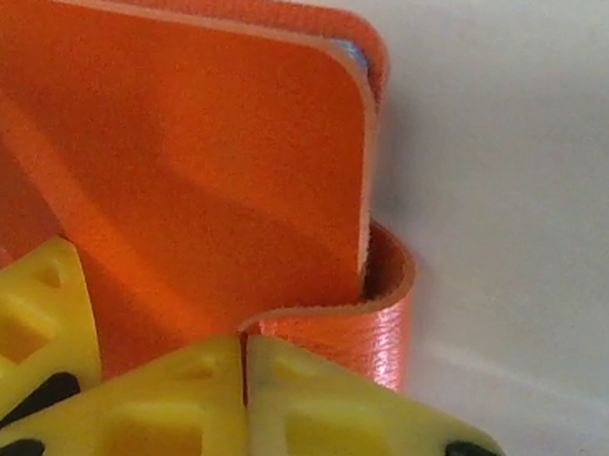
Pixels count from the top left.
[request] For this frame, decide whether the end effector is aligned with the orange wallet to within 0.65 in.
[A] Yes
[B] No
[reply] B
